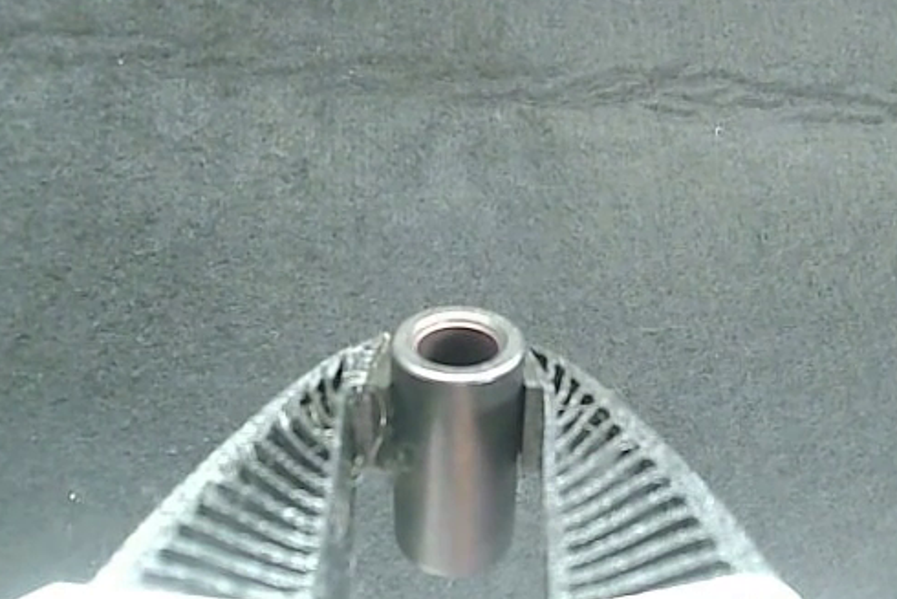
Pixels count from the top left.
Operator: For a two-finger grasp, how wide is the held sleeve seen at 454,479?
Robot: 2.0 cm.
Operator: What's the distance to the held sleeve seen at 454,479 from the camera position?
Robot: 12.3 cm.
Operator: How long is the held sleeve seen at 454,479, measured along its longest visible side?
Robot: 4.3 cm.
